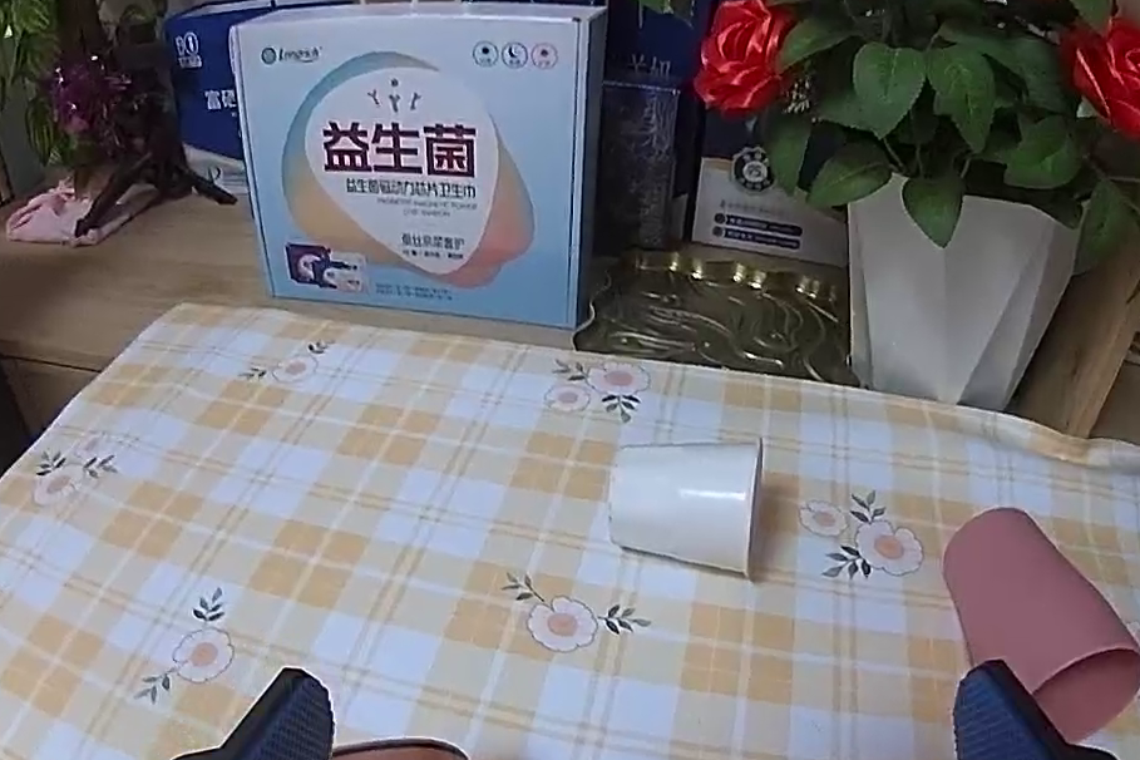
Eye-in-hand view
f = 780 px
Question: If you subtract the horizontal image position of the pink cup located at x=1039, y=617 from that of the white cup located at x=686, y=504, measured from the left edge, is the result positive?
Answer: No

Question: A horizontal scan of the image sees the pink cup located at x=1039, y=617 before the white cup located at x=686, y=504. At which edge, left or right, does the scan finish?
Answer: Left

